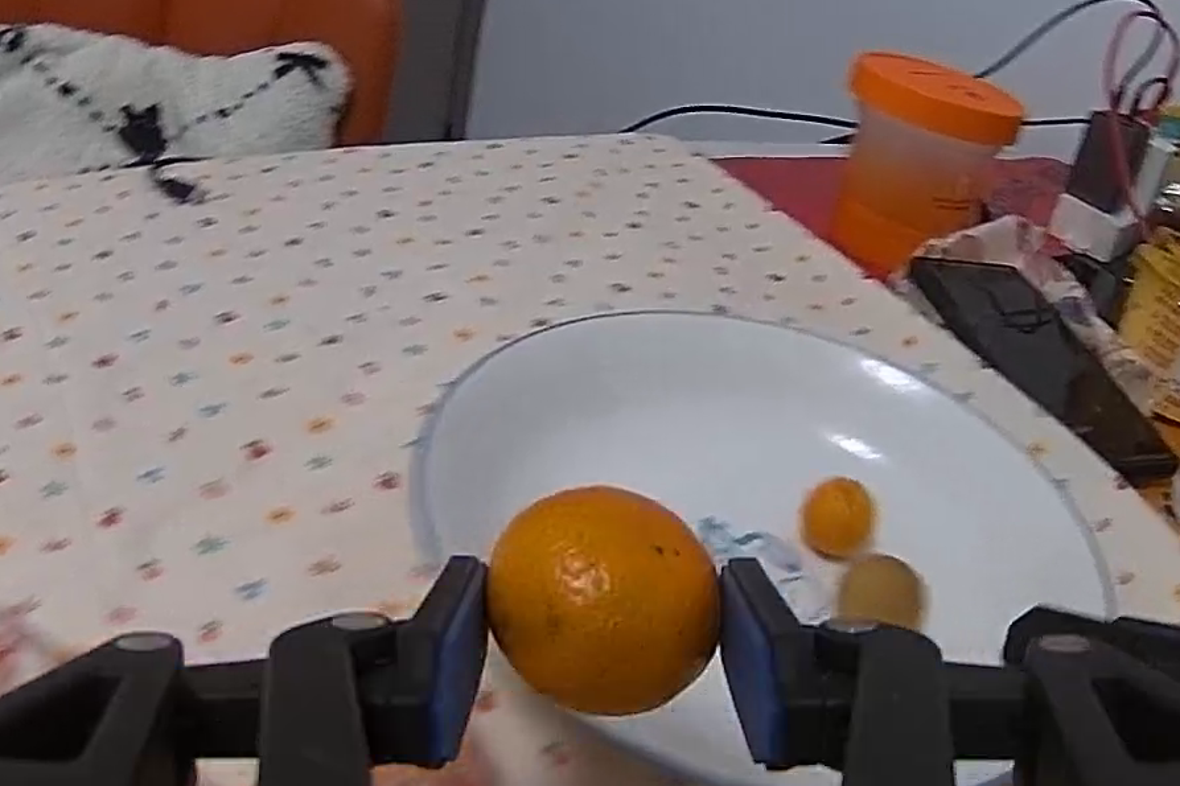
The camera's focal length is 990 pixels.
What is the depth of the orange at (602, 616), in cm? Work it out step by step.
True size ≈ 3.5 cm
Edge pixels: (602, 485), (602, 715)
Size in pixels = 715 - 485 = 230 px
Distance = focal length * true size / size in pixels = 990 * 3.5 / 230 = 15.1 cm
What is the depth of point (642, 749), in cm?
19.3
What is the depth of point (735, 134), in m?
1.303
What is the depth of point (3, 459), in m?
0.271
